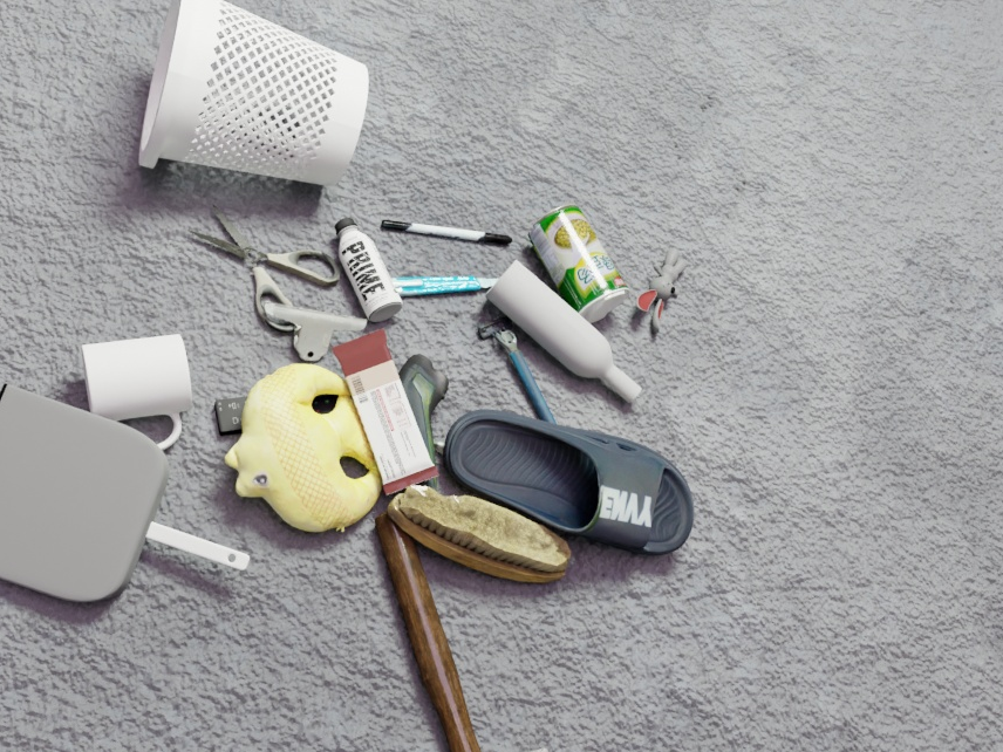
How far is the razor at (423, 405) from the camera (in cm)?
108.6
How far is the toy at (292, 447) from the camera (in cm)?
103.5
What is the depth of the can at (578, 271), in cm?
120.2
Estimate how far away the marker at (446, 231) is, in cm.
121.0
